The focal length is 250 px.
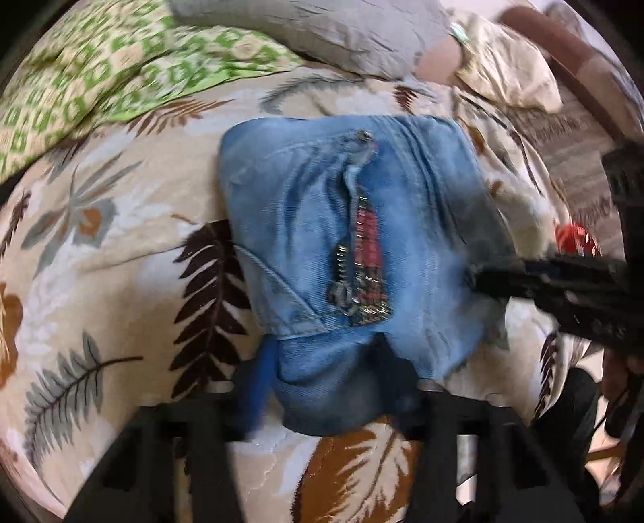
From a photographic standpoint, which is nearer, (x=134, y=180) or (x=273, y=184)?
(x=273, y=184)

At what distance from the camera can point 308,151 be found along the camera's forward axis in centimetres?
12.6

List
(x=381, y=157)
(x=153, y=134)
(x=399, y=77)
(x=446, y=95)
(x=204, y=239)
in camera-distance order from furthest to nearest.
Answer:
(x=446, y=95) → (x=399, y=77) → (x=153, y=134) → (x=204, y=239) → (x=381, y=157)

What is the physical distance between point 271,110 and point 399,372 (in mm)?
312

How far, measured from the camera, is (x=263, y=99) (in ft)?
0.863

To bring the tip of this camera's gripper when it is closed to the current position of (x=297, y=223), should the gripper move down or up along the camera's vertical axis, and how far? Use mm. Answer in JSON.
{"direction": "up", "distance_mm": 60}

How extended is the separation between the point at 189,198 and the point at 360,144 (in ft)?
0.484

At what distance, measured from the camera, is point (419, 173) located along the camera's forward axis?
13.7 centimetres

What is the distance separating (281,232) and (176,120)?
0.261m

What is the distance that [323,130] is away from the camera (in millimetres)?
134

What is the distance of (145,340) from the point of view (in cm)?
13.4

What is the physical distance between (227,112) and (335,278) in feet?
0.893

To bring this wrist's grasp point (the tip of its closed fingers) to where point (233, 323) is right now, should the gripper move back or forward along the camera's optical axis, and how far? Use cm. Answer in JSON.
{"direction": "forward", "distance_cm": 2.6}

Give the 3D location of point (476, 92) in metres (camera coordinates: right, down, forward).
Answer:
(0.453, -0.537, 0.456)

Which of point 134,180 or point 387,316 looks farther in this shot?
point 134,180

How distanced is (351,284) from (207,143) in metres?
0.223

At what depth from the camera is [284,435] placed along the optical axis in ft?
0.435

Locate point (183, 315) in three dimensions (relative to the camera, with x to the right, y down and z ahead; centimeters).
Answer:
(-9.4, 2.6, 14.9)

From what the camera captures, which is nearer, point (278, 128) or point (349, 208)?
point (349, 208)

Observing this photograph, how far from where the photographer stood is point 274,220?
11.6 cm

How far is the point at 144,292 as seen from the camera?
147 mm

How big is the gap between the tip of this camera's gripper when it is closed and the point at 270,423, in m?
0.066

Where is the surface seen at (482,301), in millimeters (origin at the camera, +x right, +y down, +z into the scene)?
(106, 16, 136)

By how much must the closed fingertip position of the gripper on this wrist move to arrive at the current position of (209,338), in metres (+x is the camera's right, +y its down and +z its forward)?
(-0.073, 0.006, 0.018)

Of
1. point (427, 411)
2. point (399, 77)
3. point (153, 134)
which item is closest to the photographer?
point (427, 411)

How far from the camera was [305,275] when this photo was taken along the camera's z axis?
0.110 m

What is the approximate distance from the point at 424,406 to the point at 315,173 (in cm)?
11.4
